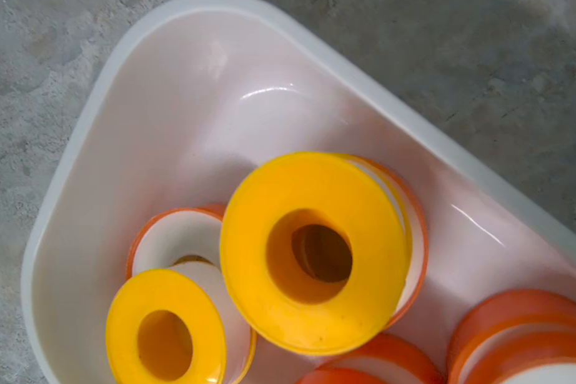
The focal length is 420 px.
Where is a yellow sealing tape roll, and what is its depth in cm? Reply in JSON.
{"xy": [317, 306], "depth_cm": 13.4}
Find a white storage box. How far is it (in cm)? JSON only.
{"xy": [221, 90], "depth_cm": 19.0}
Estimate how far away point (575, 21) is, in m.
0.163
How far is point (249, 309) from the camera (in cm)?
14.1
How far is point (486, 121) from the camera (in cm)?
17.5
